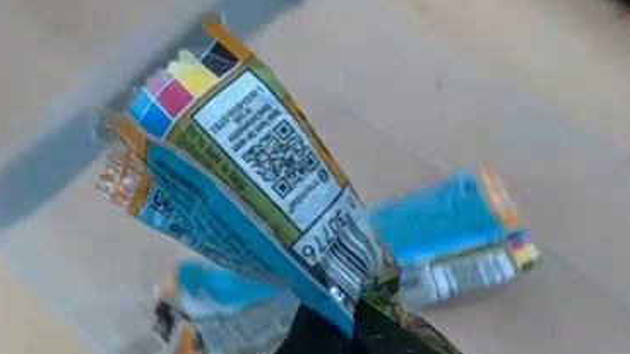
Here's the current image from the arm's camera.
Operator: I'd like the distance from the camera to the point at 437,53. Answer in m. Just the number.
Robot: 0.251
Operator: If you stretched a string from the point at 435,94 straight to the point at 613,300, how long would it be, in m? Just the number.
Robot: 0.105
Operator: Estimate the camera's range to the point at 613,300. Answer in m. Just the number.
Robot: 0.201
